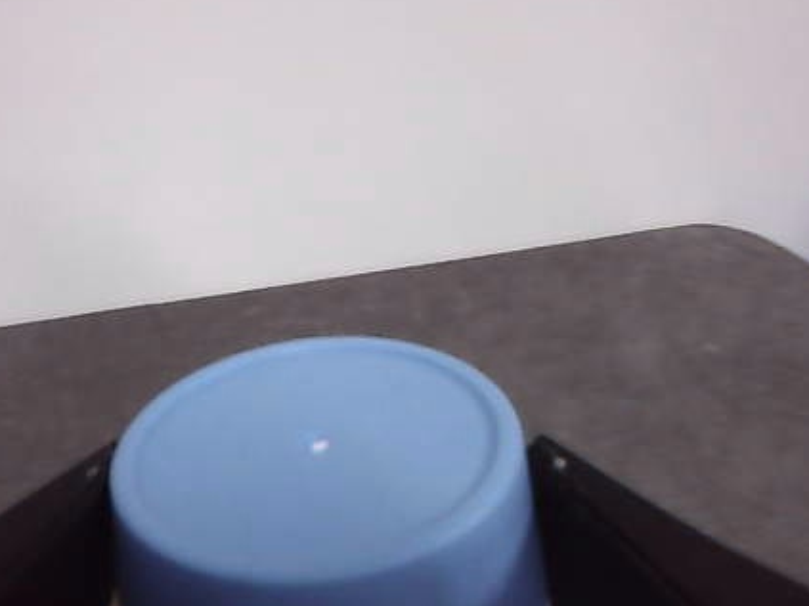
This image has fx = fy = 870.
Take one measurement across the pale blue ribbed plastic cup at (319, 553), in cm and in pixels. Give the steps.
True span ≈ 5.2 cm
Edges: (119, 568), (533, 537)
Span in pixels = √((533 - 119)² + (568 - 537)²) = 415 px
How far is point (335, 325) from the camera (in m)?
0.637
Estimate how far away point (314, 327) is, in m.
0.632
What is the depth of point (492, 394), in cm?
11.7
